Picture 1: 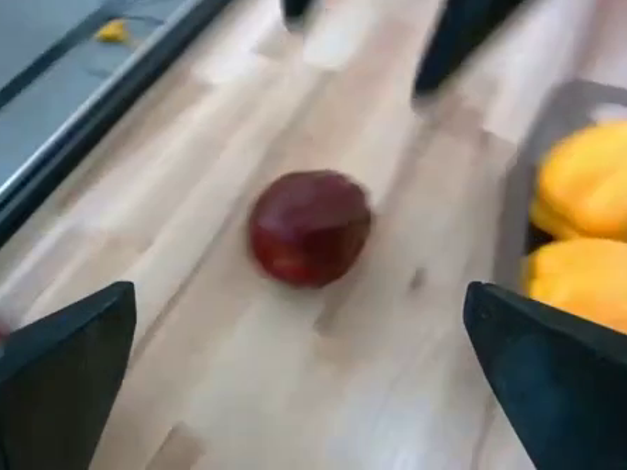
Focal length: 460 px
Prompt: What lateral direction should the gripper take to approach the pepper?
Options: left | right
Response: right

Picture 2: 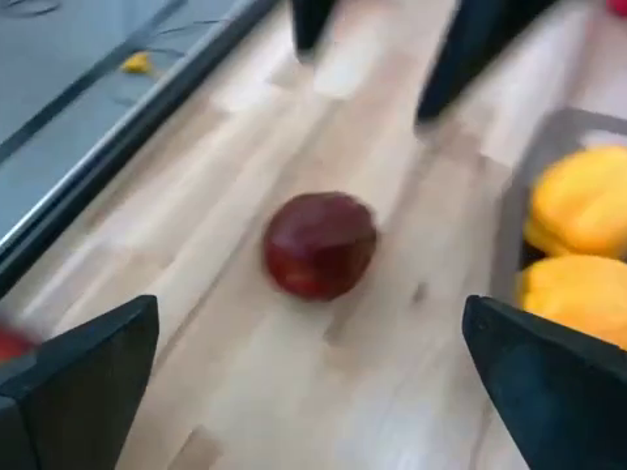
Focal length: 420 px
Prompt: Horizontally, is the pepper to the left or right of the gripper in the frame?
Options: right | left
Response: right

